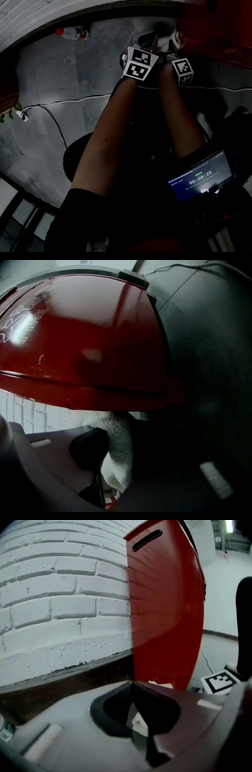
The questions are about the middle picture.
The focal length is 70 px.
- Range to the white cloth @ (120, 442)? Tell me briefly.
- The white cloth @ (120, 442) sits about 7.7 cm away.
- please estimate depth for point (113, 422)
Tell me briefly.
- I'd say 8.0 cm.
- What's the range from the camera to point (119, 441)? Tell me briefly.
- Looks like 7.7 cm.
